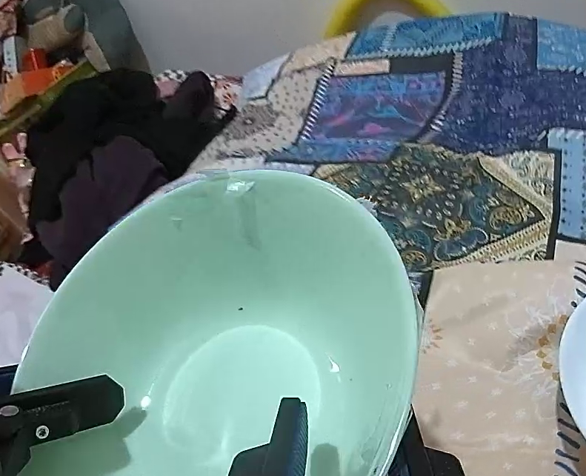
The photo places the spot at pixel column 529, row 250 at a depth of 13.0 inches.
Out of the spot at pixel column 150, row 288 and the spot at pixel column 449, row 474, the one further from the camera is the spot at pixel column 150, row 288.
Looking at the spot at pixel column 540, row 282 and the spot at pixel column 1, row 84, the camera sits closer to the spot at pixel column 540, row 282.
